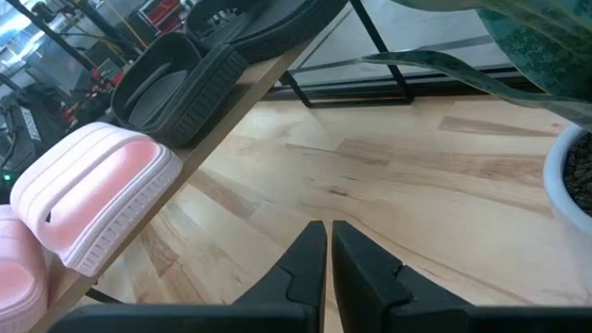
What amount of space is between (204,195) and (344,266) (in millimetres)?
530

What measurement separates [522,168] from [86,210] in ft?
1.05

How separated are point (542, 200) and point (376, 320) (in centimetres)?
23.0

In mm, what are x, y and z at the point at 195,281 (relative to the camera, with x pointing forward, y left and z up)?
(420, 124, -142)

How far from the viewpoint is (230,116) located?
0.29 metres

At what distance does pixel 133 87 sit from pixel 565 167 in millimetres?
372

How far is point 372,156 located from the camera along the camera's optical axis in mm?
380

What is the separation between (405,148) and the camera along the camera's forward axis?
35.7 cm

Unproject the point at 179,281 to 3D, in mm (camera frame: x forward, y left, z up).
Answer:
(443, 152, -150)

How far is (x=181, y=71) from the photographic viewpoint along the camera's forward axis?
349mm

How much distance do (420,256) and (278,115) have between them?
42.2 cm

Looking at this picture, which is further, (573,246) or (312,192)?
(312,192)

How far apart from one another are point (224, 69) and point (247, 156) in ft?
1.09

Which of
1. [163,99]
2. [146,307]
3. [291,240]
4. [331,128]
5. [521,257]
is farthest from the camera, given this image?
[331,128]

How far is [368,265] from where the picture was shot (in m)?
0.07

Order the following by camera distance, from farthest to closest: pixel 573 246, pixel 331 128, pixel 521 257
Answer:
1. pixel 331 128
2. pixel 521 257
3. pixel 573 246

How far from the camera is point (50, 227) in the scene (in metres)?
0.23

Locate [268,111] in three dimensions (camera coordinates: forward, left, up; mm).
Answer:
(669, 53, 107)

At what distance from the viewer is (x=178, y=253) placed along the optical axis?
0.50m

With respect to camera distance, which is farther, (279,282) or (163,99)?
(163,99)

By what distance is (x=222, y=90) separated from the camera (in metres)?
0.26

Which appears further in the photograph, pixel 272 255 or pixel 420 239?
pixel 272 255

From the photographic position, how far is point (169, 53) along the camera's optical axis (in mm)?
353
